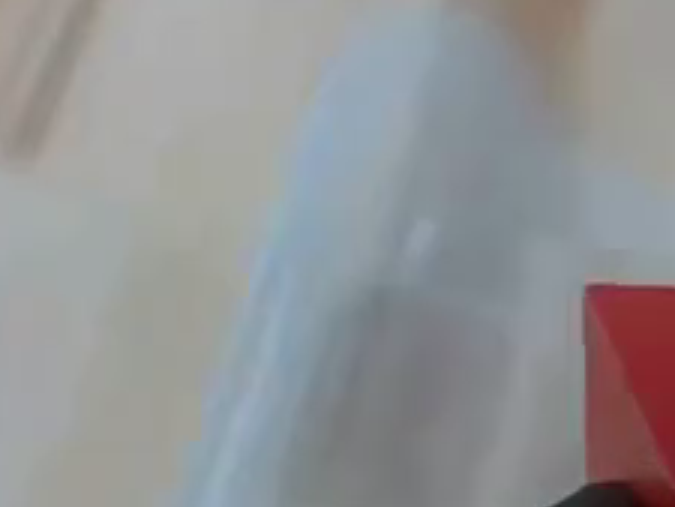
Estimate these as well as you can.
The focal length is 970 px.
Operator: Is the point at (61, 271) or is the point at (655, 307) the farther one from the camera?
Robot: The point at (61, 271)
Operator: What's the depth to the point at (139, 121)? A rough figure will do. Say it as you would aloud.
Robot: Twenty-four centimetres
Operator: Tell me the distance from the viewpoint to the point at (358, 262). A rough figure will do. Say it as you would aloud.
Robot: Twenty-four centimetres
